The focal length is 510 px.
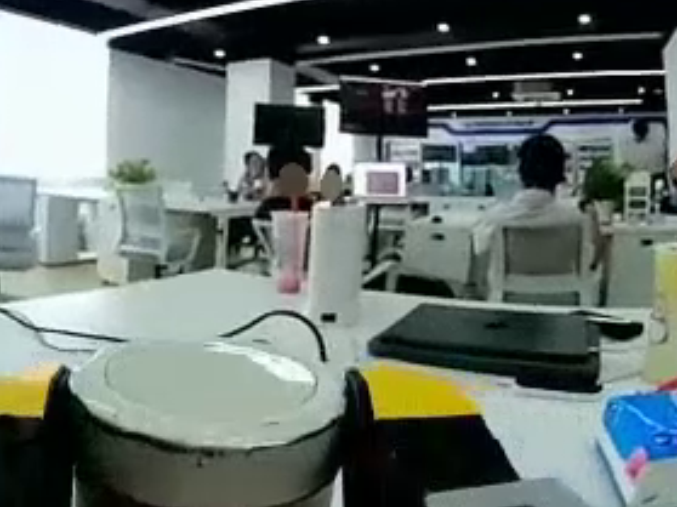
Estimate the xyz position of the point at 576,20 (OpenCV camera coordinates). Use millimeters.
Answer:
(2771, -2295, 4807)

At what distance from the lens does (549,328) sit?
0.77m

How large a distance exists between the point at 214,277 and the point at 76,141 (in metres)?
4.57

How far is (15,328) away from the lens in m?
0.69

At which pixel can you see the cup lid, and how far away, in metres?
(207, 454), 0.085 metres

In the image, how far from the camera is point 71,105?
189.54 inches

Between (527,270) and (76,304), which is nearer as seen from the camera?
(76,304)

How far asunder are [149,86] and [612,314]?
5.93 metres

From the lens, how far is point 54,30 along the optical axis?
4.49 metres

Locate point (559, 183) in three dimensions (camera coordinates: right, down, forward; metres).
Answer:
(0.980, -0.251, 2.094)

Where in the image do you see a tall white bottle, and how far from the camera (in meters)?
(336, 260), 0.922 meters

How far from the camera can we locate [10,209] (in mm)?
2788

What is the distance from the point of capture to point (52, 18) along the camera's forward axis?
4.43 m

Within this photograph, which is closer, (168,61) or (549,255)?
(549,255)

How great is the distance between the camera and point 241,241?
396.5 centimetres

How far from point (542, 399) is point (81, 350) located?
0.62 meters

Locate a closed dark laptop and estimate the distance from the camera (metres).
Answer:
[486, 343], 0.716 metres

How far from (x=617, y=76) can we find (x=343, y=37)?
3.72 metres

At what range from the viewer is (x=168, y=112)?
5.97 meters

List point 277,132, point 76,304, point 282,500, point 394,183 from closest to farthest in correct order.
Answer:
point 282,500 < point 76,304 < point 394,183 < point 277,132
